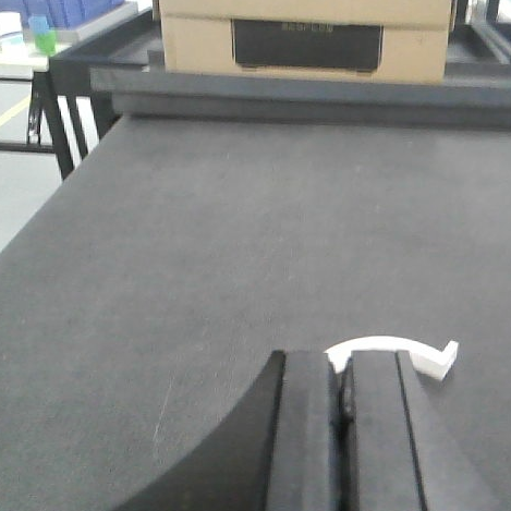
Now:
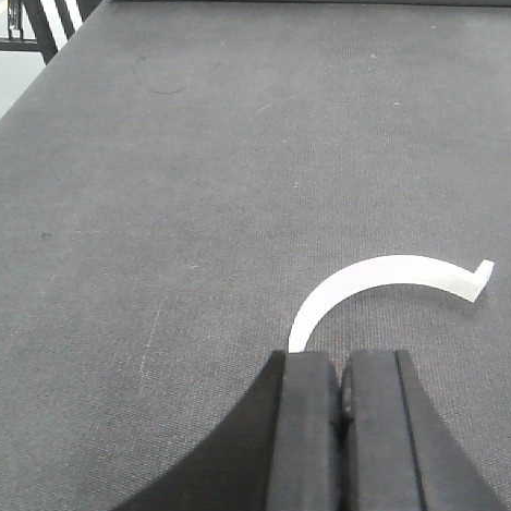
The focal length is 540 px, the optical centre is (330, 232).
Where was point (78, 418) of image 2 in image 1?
[100, 478]
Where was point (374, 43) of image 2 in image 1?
[358, 157]
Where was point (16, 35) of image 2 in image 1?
[34, 140]
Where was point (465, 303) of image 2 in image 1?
[434, 381]
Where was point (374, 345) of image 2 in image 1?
hidden
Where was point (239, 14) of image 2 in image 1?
[242, 131]
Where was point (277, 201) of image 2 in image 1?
[274, 291]
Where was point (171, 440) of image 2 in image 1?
hidden
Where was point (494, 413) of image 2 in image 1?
hidden
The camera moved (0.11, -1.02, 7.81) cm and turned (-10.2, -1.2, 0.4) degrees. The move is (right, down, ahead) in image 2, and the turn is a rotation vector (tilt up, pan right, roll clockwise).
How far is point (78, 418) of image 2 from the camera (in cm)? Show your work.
Match in image 1: (100, 478)
Lens distortion: small
With the camera's turn undone = (100, 478) rotated by (10.2, 1.2, -0.4) degrees = (128, 369)
Shift in x = 128 − 78 = 50 px
Pixels from centre = 128 − 330 = -202 px
Depth = (focal length × move right − pixels from centre × move ahead) / shift = (540 × 0.11 − (-202) × 7.81) / 50 = (59.4 − (-1577.62)) / 50 = 1637.02 / 50 = 32.7 cm
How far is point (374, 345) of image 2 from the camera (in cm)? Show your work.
Match in image 1: hidden, so can't triangulate
Estimated depth ≈ 36.7 cm
